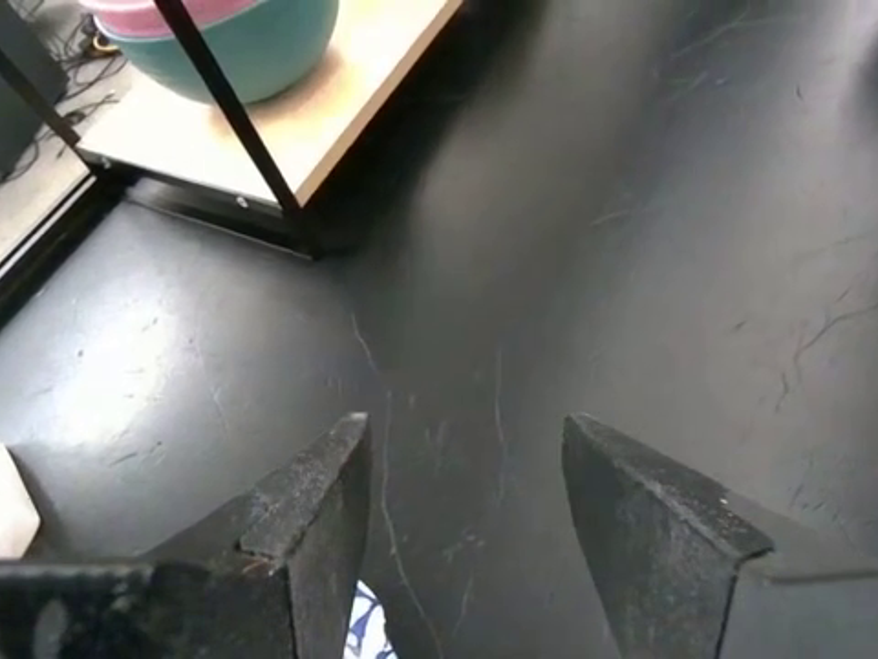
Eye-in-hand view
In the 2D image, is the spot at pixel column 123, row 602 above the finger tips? No.
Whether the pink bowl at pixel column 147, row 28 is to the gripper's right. No.
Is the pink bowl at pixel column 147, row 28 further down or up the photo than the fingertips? Up.
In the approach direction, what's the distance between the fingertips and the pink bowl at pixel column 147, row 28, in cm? 23.4
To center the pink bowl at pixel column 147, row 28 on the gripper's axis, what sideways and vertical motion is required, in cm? left 14.6 / up 10.0
